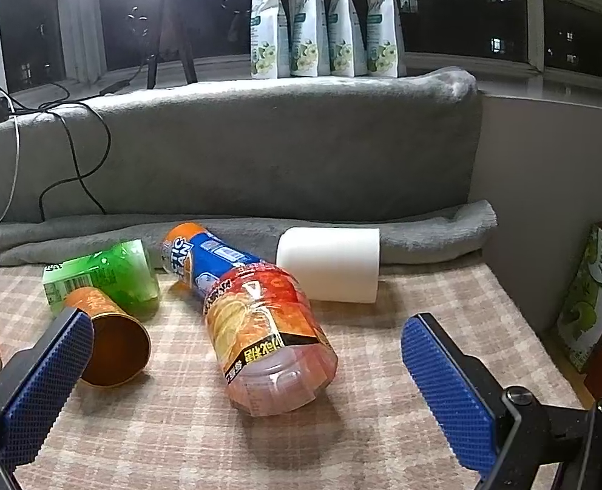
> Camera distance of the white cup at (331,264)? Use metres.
0.352 m
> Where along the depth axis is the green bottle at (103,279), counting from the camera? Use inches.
13.4 in
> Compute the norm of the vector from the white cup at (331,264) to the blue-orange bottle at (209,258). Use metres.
0.115 m
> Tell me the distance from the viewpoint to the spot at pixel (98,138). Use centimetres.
40.3 cm
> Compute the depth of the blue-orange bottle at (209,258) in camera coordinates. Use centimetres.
35.0 cm
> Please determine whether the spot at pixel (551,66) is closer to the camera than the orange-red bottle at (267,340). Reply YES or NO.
NO
